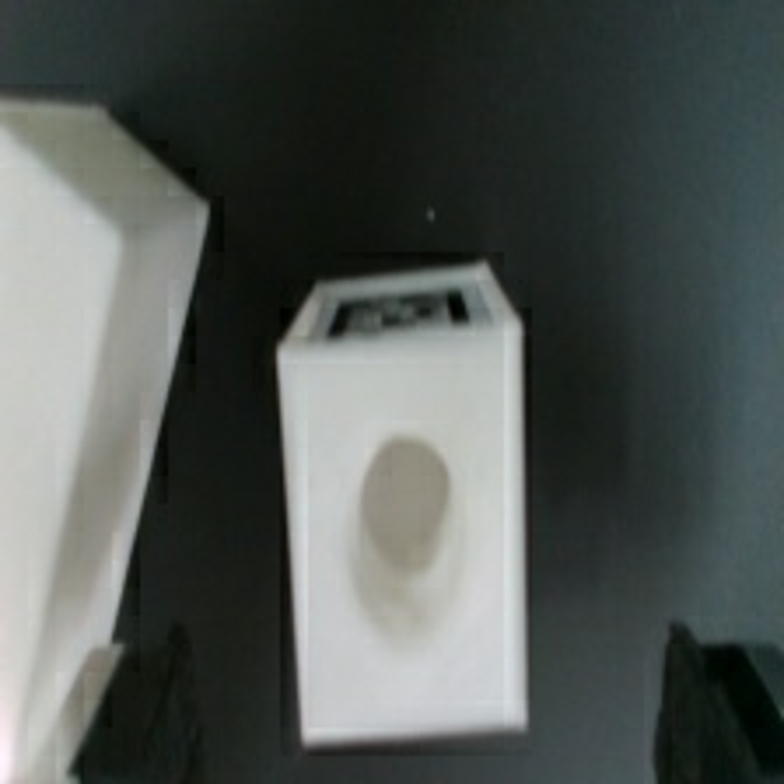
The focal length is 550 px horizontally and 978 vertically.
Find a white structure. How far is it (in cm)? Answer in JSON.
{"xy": [400, 397], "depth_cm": 7.2}
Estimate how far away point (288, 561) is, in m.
0.107
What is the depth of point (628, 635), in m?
0.107
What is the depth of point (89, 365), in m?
0.071
